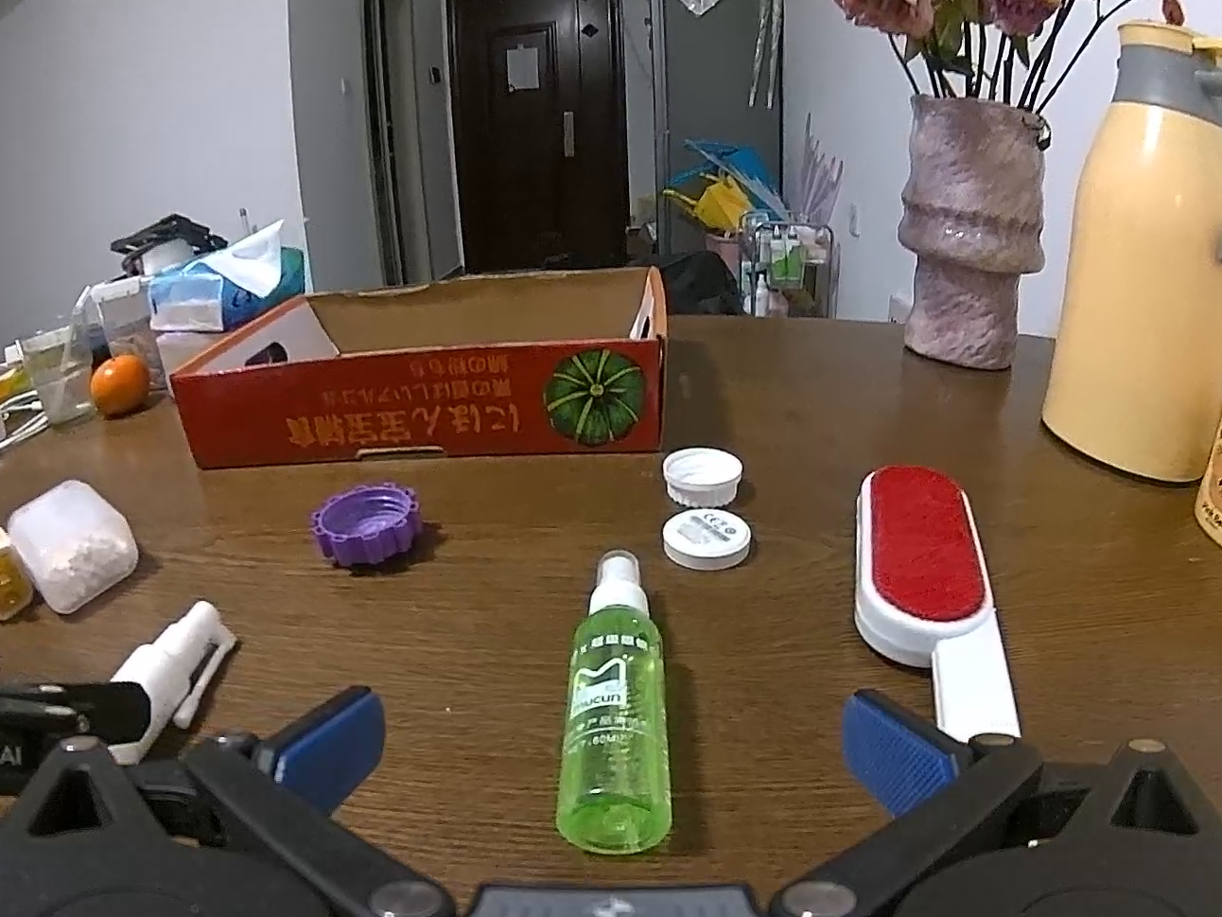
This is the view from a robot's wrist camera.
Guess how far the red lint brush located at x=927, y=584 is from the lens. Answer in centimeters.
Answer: approx. 25.3 cm
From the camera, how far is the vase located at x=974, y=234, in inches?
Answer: approx. 19.4 in
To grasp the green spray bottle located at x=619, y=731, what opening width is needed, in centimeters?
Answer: approx. 3.0 cm
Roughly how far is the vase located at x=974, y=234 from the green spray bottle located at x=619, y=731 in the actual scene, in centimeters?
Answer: approx. 51.5 cm
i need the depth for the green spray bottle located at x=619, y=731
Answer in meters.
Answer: approx. 0.196 m
